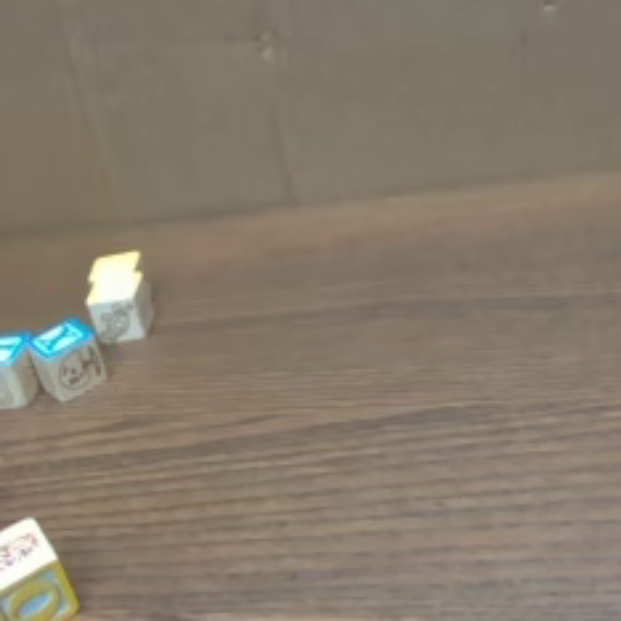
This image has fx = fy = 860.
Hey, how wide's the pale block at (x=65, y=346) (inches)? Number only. 1.4
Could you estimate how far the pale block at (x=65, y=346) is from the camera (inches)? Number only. 18.5
